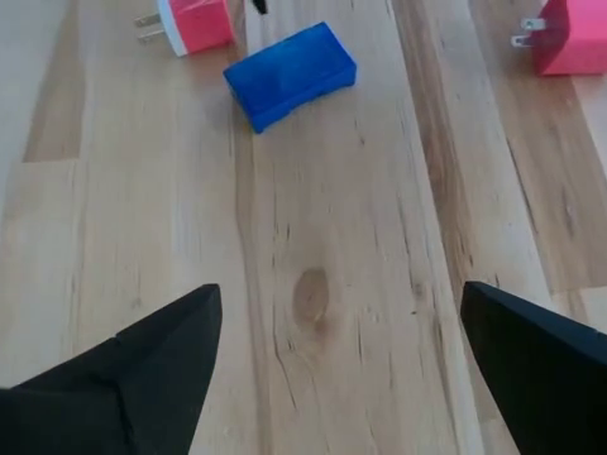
In the camera image, which side of the red plug block at 588,33, left or right, is the one farther from the gripper?
right
If only the red plug block at 588,33 can be moved, which way, right or left, should it go in the camera image to line up with the gripper?
left
